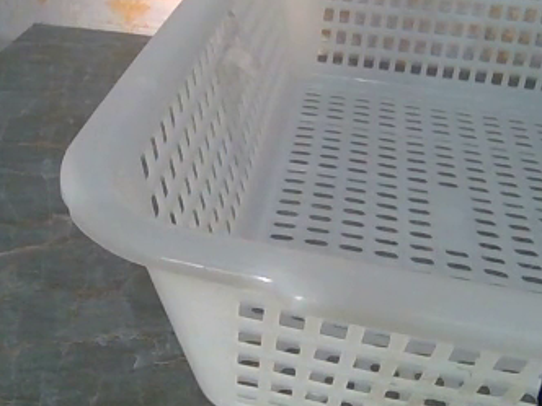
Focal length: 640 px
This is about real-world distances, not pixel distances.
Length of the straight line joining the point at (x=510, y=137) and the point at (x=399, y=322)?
~11.6in

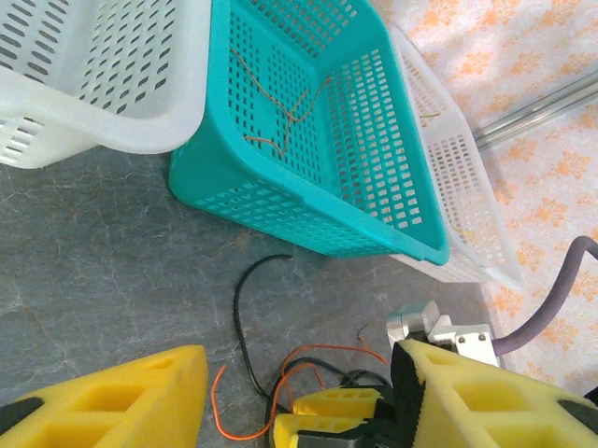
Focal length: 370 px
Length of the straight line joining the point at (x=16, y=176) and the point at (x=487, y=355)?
~10.1in

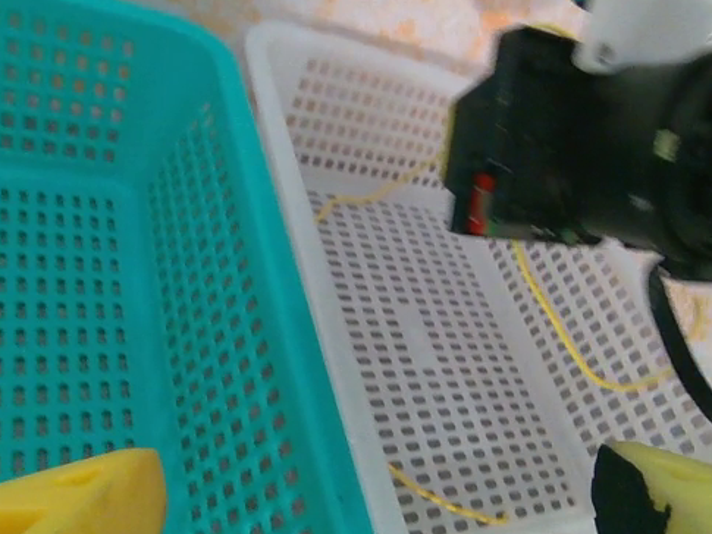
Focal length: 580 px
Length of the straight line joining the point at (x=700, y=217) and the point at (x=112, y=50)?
~11.5in

